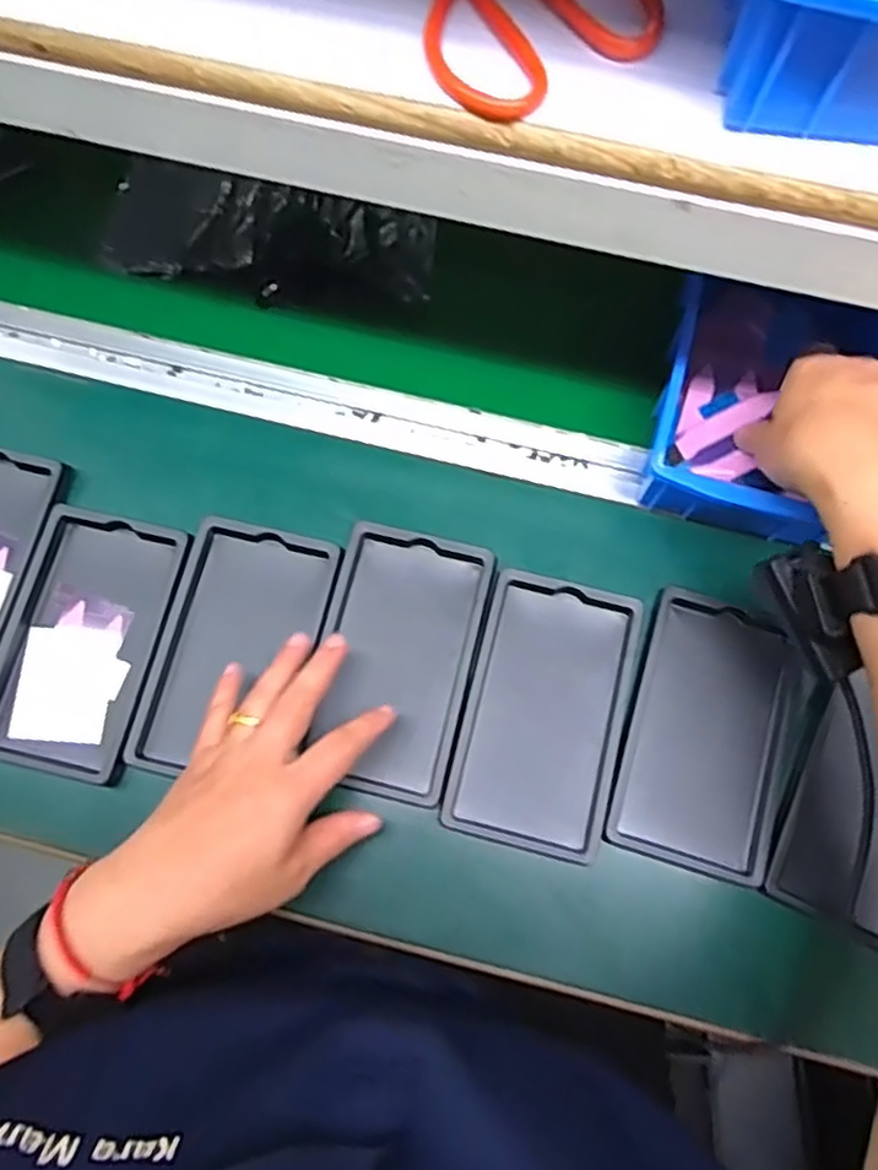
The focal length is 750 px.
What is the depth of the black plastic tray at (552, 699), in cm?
46.3
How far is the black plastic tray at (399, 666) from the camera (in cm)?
46.4
